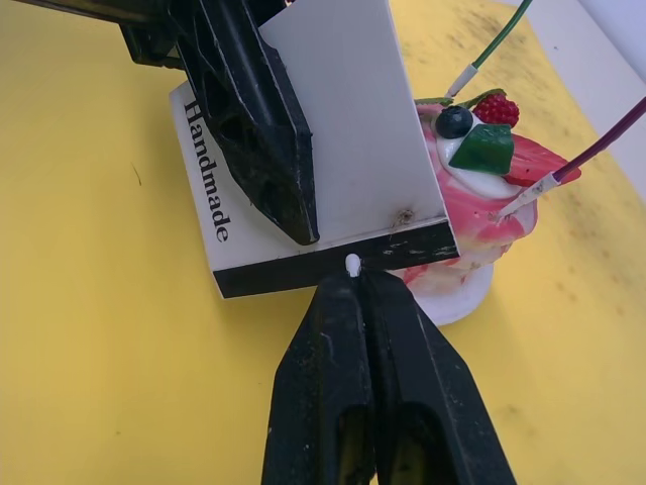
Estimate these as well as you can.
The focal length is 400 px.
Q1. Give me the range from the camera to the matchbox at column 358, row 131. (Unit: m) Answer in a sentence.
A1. From where the picture was taken, the matchbox at column 358, row 131 is about 0.106 meters away.

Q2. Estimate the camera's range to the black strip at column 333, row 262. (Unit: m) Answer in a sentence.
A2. Seen from the camera, the black strip at column 333, row 262 lies at a depth of 0.119 meters.

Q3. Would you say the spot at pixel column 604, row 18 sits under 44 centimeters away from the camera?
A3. no

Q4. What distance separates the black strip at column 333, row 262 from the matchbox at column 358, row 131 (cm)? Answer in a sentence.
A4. A string stretched from the black strip at column 333, row 262 to the matchbox at column 358, row 131 would measure 3.9 centimeters.

